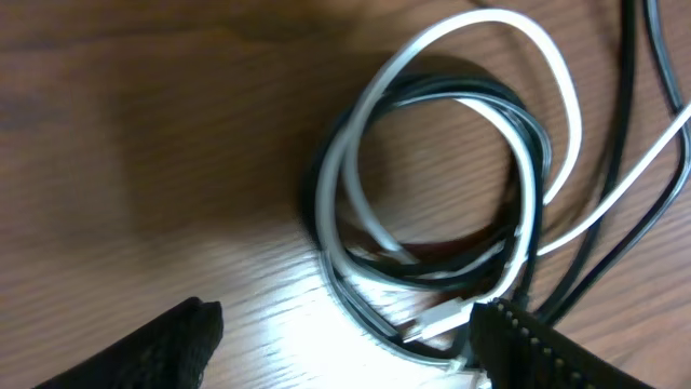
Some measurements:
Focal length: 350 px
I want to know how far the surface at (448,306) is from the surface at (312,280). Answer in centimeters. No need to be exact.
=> 5
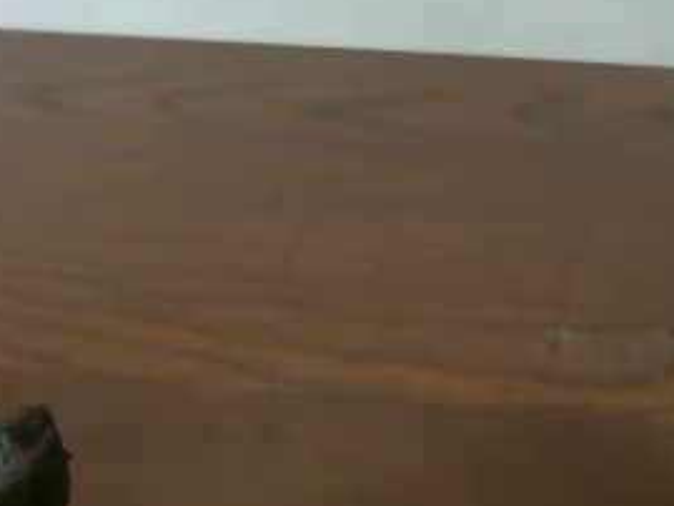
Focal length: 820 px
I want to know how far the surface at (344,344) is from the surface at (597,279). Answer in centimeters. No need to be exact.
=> 13
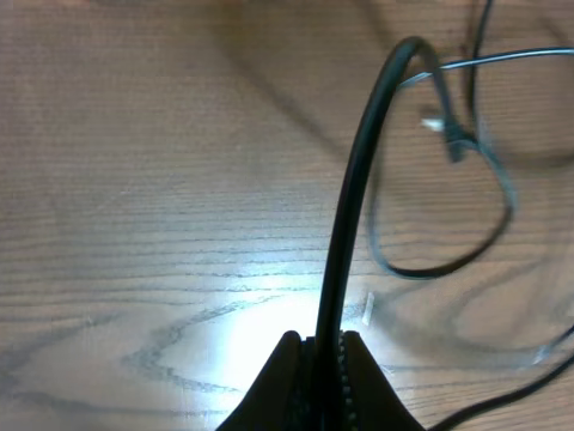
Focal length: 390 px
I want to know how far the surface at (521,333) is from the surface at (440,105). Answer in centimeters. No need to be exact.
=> 19
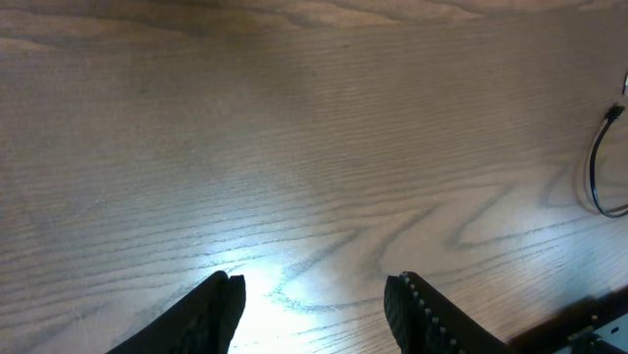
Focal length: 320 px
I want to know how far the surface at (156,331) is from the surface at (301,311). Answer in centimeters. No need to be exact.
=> 25
